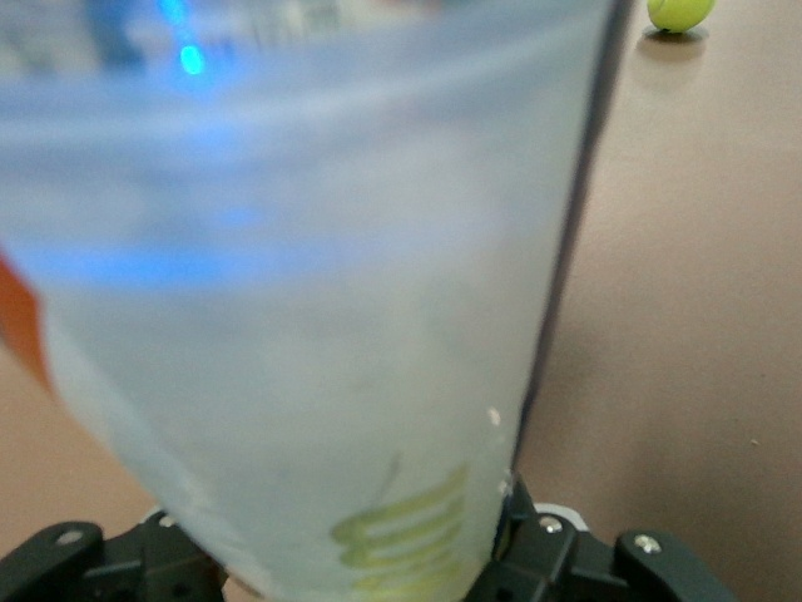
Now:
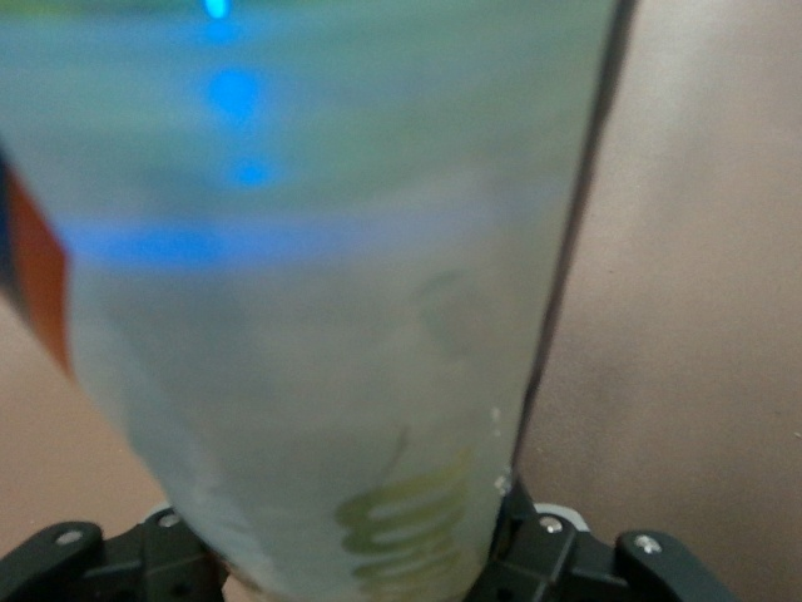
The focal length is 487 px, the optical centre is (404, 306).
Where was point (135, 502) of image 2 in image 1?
hidden
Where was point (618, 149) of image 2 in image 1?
[609, 151]
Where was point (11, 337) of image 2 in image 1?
out of view
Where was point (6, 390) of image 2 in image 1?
out of view
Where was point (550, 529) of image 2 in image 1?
on the gripper
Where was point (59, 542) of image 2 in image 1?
on the gripper
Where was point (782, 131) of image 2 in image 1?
[772, 131]
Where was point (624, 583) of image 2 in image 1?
on the gripper
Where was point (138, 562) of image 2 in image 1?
on the gripper
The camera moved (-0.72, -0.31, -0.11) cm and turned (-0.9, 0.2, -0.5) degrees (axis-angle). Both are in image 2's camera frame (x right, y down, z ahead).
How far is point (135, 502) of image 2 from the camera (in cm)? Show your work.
Same point in image 1: hidden, so can't triangulate
Estimated depth ≈ 21.5 cm
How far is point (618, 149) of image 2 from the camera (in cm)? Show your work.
Same point in image 1: (609, 151)
Lens distortion: small
With the camera's turn undone = (609, 151) rotated by (0.9, -0.2, 0.5) degrees = (609, 145)
Disparity in x = 609 - 618 = -9 px, too small to triangulate
Estimated depth ≈ 38.9 cm
